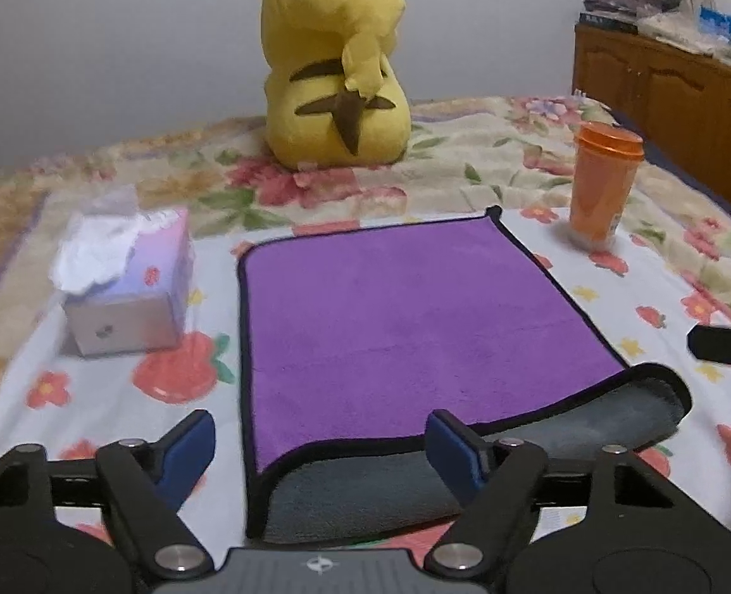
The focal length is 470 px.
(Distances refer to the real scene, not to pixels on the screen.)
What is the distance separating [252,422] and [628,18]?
6.294 feet

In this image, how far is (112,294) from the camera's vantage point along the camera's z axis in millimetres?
312

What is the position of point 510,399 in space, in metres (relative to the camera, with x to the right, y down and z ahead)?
(0.101, 0.070, 0.310)

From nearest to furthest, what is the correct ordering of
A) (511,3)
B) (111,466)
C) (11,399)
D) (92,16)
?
(111,466), (11,399), (92,16), (511,3)

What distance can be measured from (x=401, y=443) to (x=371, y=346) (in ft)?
0.366

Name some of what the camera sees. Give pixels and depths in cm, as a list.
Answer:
- purple towel (399, 328): 37.1 cm
- yellow plush toy (343, 56): 60.5 cm
- tissue box (127, 284): 31.9 cm
- orange lidded cup (602, 182): 44.5 cm

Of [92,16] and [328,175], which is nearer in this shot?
[328,175]

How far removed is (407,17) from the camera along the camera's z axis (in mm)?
1517

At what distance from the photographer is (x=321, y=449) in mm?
226

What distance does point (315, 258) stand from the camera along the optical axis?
17.86 inches

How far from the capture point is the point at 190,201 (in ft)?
2.061

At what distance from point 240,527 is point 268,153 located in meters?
0.674

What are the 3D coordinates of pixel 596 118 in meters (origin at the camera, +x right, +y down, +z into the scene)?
(0.558, -0.424, 0.971)

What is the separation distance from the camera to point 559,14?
62.74 inches

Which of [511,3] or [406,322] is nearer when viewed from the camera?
[406,322]

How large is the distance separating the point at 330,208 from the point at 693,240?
0.536 metres

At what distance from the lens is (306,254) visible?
46.2 cm

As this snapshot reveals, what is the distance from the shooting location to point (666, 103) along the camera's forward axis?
4.258 feet
